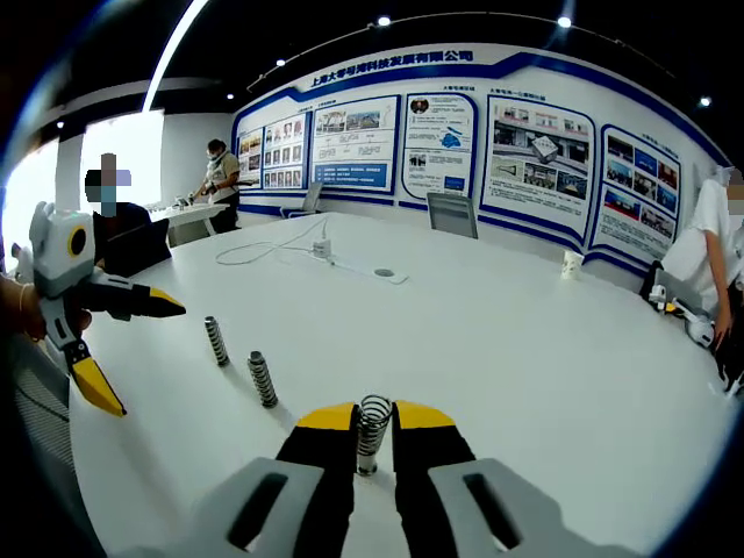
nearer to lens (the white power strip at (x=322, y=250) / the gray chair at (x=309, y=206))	the white power strip
